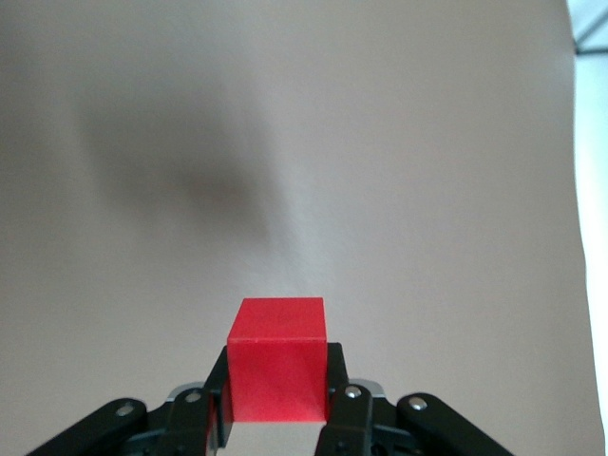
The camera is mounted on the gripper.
<question>2 cm wide hole, the red cube pass or not</question>
<answer>No</answer>
<question>Need depth of the red cube from the camera. Report lengths in centimeters. Tell me briefly.</question>
<answer>The camera sees the red cube at a depth of 12.5 cm.</answer>
